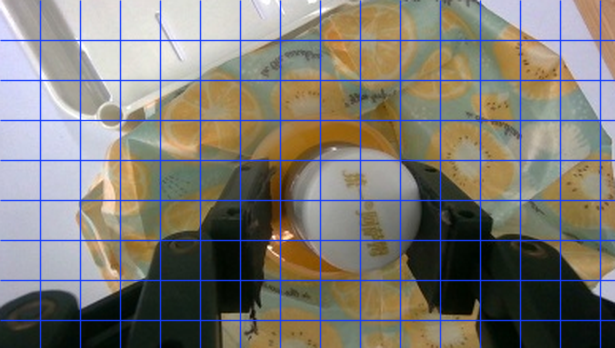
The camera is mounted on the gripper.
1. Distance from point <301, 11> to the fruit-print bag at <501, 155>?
0.161 metres
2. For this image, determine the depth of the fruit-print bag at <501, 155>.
0.187 metres
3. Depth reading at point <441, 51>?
0.200 metres
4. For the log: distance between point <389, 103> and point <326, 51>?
0.051 metres
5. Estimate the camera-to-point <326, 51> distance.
0.185 metres
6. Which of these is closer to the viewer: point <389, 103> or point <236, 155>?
point <236, 155>
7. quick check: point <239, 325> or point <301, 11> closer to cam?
point <239, 325>
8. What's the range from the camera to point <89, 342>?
0.060 metres
